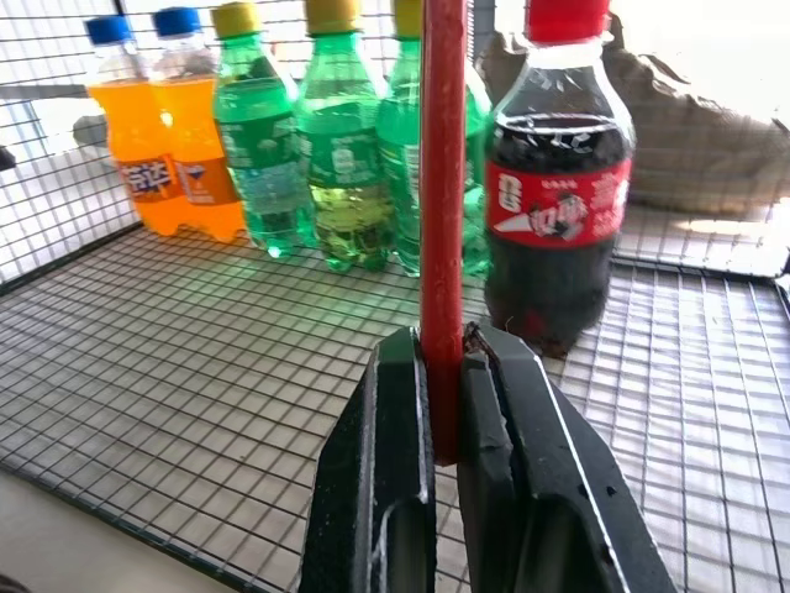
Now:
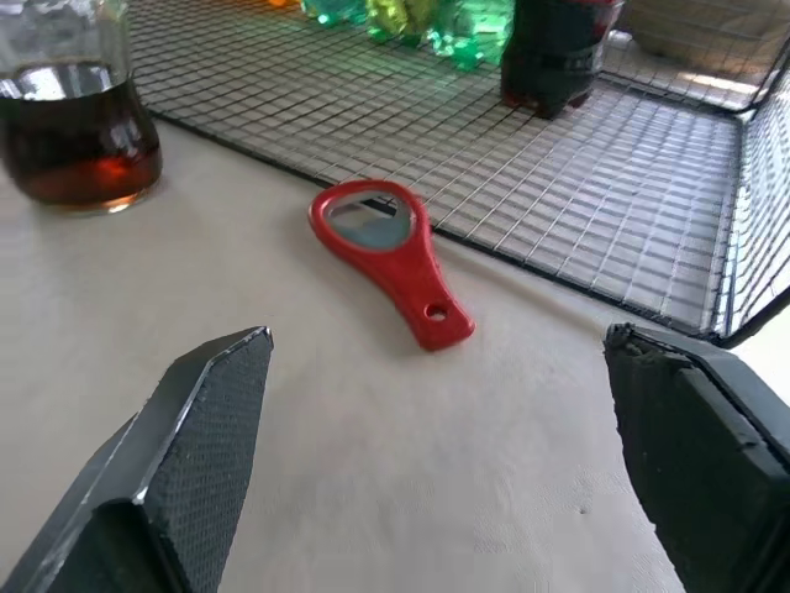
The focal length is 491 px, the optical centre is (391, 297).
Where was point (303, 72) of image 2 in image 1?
[257, 352]
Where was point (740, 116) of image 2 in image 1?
[776, 283]
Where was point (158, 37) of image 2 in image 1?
[89, 335]
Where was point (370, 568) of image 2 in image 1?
out of view
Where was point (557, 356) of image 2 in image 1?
out of view
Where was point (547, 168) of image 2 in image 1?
hidden
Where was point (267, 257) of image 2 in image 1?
out of view
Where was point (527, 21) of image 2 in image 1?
[509, 263]
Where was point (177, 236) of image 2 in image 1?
out of view
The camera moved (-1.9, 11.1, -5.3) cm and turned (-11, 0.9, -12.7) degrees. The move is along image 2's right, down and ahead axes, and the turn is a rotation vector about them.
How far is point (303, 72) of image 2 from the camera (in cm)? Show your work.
In image 1: (257, 352)
Lens distortion: small
Corrected for the turn = (257, 352) rotated by (11, -0.9, 12.7) degrees = (250, 226)
Disparity in y = 226 − 72 = 154 px
Pixels from centre = 226 − 297 = -71 px
Depth = (focal length × move down − pixels from centre × move ahead) ÷ disparity = (491 × 11.1 − (-71) × (-5.3)) ÷ 154 = (5450.1 − 376.3) ÷ 154 = 5073.8 ÷ 154 = 32.9 cm
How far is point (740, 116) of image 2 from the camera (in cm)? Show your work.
In image 1: (776, 283)
Lens distortion: small
Corrected for the turn = (776, 283) rotated by (11, -0.9, 12.7) degrees = (771, 273)
Disparity in y = 273 − 116 = 157 px
Pixels from centre = 273 − 297 = -24 px
Depth = (focal length × move down − pixels from centre × move ahead) ÷ disparity = (491 × 11.1 − (-24) × (-5.3)) ÷ 157 = (5450.1 − 127.2) ÷ 157 = 5322.9 ÷ 157 = 33.9 cm
